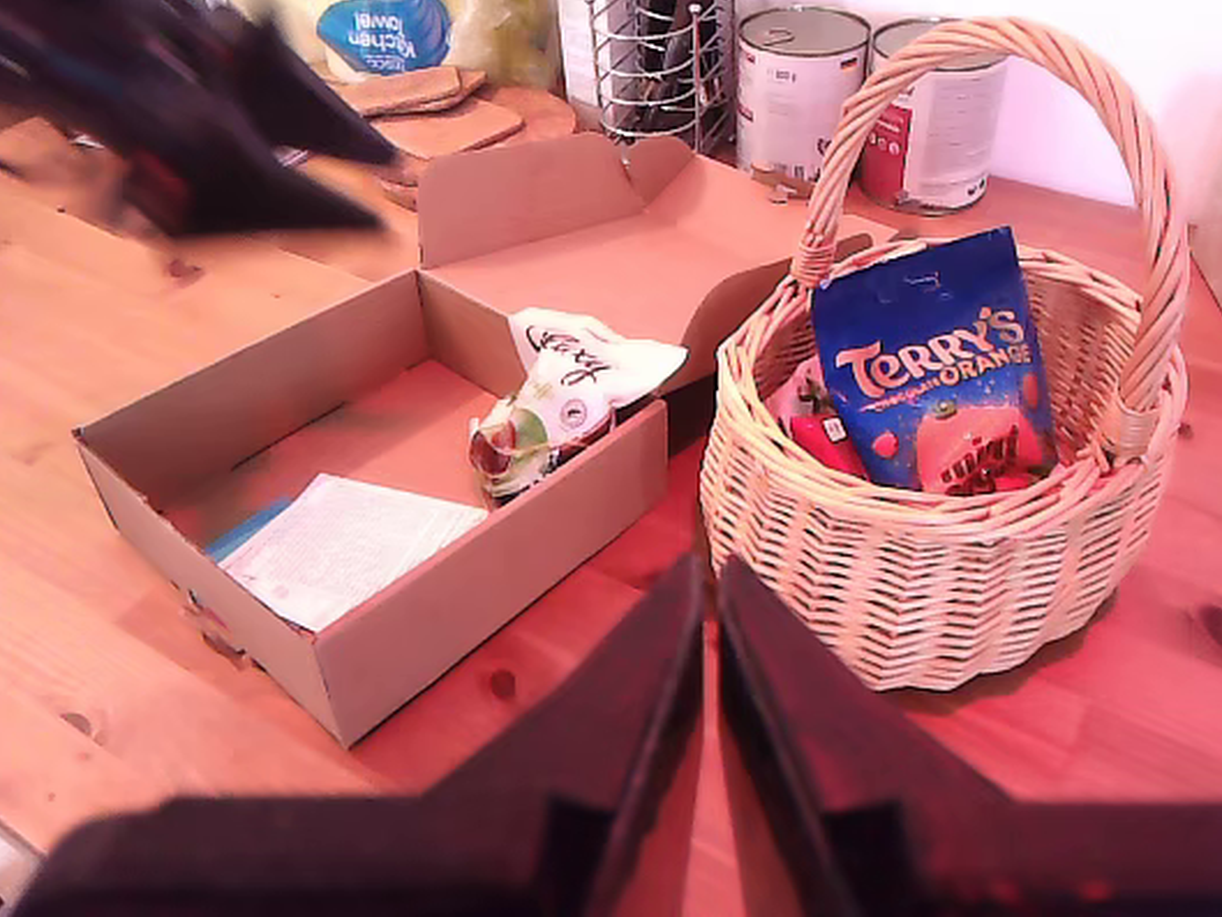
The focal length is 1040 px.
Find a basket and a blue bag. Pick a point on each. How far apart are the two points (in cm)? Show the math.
Basket: at (934, 571), depth ≈ 40.0 cm
Blue bag: at (943, 363), depth ≈ 44.5 cm
Difference in the image plane ≈ 8.1 cm
Depth difference = 44.5 - 40.0 = 4.5 cm
Straight-line distance = sqrt(difference in the image plane^2 + depth difference^2) = sqrt(8.1^2 + 4.5^2) = 9.3 cm
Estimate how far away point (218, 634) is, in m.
0.485
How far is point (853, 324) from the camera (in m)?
0.449
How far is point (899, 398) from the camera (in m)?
0.441
